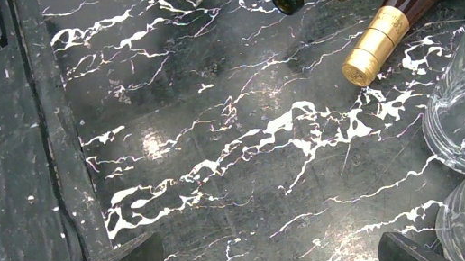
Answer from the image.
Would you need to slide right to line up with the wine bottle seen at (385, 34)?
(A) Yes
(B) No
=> A
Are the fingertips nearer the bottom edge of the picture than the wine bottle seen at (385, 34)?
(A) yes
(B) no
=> A
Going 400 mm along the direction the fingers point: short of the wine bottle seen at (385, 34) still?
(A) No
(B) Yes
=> A
